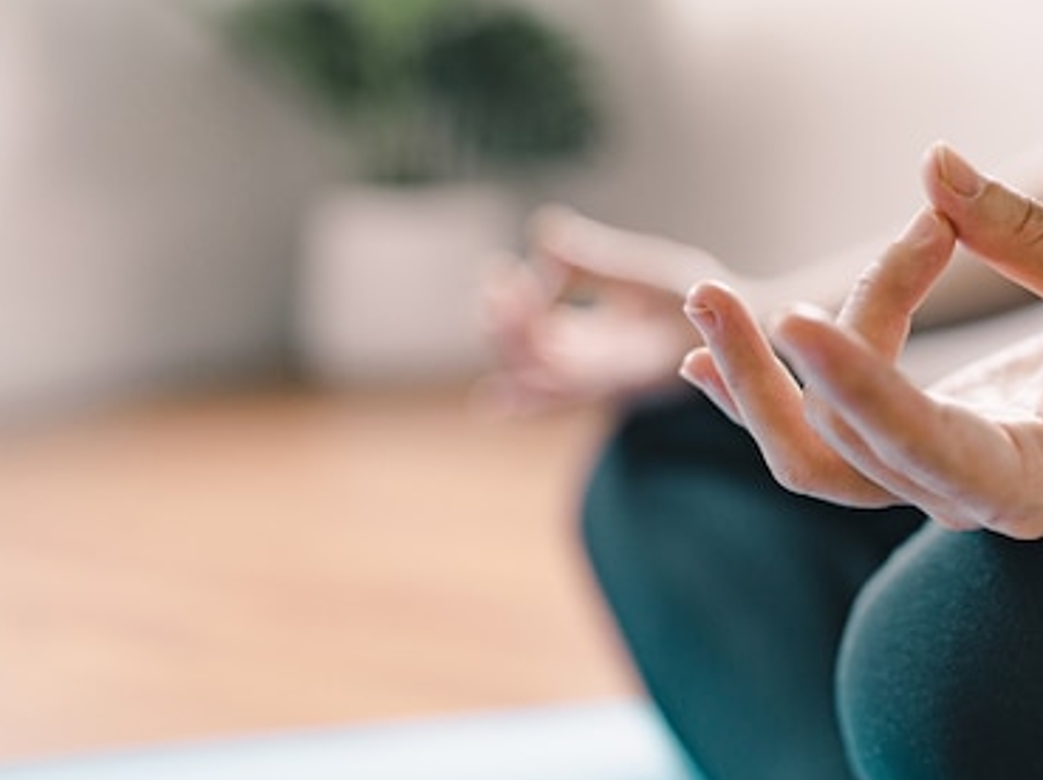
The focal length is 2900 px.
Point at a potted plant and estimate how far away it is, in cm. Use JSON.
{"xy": [397, 40], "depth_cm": 325.5}
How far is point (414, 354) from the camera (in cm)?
325.5
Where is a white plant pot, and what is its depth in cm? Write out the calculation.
Pixel: (397, 281)
Edge pixels: (309, 374), (487, 187)
Apparent size = √((487 − 309)² + (374 − 187)²) = 258 px
Actual size ≈ 28.9 cm
Distance = focal length × actual size / apparent size = 2900 × 28.9 / 258 = 324.8 cm
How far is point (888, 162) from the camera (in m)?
2.904
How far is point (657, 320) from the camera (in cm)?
142.6
